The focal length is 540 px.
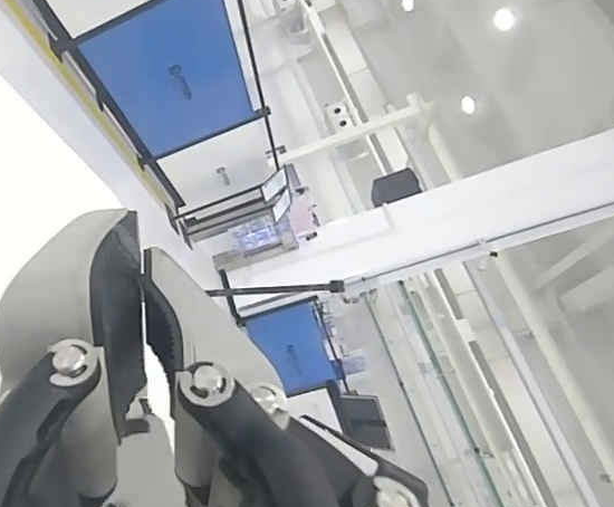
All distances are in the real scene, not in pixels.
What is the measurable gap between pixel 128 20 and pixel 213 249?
2.58 metres

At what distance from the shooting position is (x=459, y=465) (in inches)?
240.00

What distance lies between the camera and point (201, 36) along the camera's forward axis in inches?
106.92

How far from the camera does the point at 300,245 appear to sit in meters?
4.59

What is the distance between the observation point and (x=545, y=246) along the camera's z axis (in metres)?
5.63

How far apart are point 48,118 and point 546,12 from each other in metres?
4.06

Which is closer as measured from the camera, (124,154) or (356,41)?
(124,154)

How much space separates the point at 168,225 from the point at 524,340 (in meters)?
3.65

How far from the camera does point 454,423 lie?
20.294ft

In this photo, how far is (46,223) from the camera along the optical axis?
1.475 feet

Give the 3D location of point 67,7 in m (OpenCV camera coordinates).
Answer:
(-1.147, -1.231, 2.238)

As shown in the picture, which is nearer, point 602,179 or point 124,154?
point 124,154

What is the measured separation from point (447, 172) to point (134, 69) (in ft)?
12.00

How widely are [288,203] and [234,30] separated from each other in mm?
1667

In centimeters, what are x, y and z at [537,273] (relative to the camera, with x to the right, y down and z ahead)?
(206.5, 17.9, 575.6)

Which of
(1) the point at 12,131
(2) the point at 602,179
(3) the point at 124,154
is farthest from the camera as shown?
(2) the point at 602,179

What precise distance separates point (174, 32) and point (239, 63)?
478 mm

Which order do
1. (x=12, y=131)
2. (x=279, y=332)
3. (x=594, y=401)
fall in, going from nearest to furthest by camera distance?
(x=12, y=131) → (x=279, y=332) → (x=594, y=401)

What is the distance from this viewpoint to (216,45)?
110.42 inches

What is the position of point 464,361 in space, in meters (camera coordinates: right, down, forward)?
(1.575, 1.154, 6.222)

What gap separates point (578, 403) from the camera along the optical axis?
17.918 feet

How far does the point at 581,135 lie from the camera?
4.69 meters

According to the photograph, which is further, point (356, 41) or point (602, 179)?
point (356, 41)
